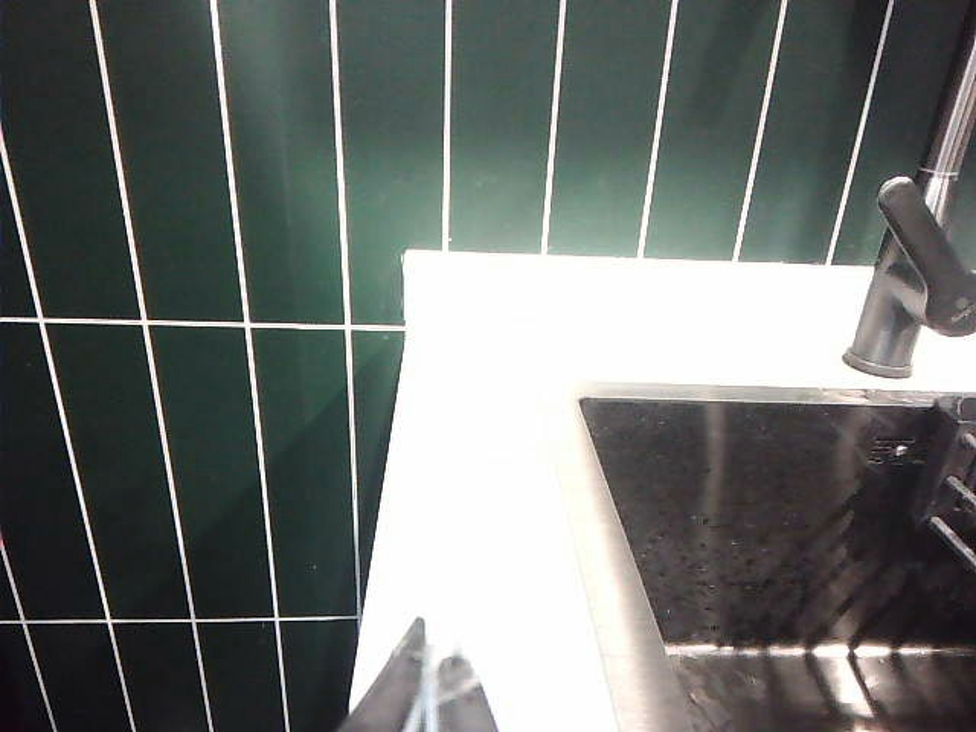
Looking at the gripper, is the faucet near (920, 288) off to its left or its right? My answer: right.
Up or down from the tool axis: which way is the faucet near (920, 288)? It's down in the gripper's frame.
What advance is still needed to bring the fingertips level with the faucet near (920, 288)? Looks like 13.5 in.
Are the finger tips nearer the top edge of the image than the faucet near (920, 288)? No.
